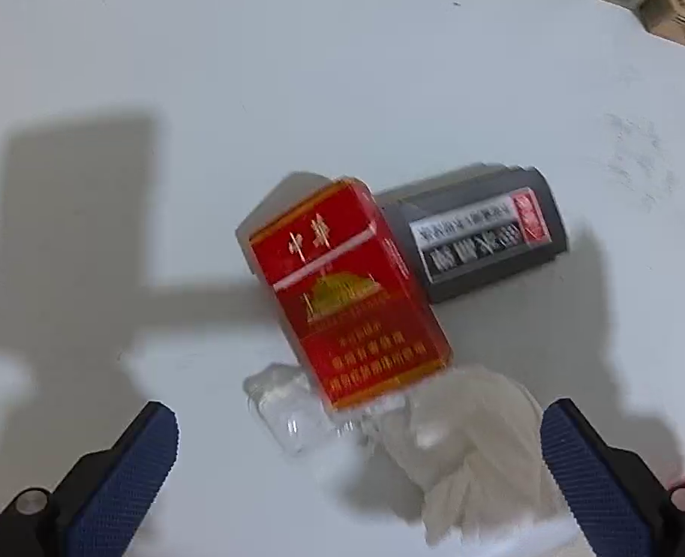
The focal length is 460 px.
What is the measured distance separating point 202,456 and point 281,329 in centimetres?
7.5

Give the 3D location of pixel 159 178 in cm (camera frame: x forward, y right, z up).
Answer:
(21.7, -9.3, 5.1)

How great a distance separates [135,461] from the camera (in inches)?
3.41

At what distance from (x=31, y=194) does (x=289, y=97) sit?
15.2cm

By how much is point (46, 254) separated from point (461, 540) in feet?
0.881

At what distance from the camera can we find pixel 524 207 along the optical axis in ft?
0.682

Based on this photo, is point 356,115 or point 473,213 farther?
point 356,115

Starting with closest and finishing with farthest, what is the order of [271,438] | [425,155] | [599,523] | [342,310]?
[599,523]
[342,310]
[271,438]
[425,155]

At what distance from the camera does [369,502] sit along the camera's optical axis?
213 millimetres

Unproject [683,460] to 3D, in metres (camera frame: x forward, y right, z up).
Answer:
(0.234, 0.233, -0.126)

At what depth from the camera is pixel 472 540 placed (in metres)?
0.193

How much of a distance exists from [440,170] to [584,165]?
96 millimetres

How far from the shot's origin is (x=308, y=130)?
8.97 inches

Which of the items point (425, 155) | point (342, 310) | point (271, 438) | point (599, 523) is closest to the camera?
point (599, 523)

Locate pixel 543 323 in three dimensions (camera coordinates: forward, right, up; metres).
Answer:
(0.231, 0.108, -0.025)

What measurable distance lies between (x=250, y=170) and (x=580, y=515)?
20.2 centimetres

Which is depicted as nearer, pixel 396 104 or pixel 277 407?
pixel 277 407

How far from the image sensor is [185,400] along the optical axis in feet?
0.683

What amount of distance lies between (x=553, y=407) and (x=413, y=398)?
10.3 centimetres

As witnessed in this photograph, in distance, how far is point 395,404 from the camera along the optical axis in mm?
213

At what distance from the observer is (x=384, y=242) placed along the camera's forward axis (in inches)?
7.14

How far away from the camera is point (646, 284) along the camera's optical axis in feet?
0.789

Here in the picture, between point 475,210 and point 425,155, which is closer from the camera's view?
point 475,210
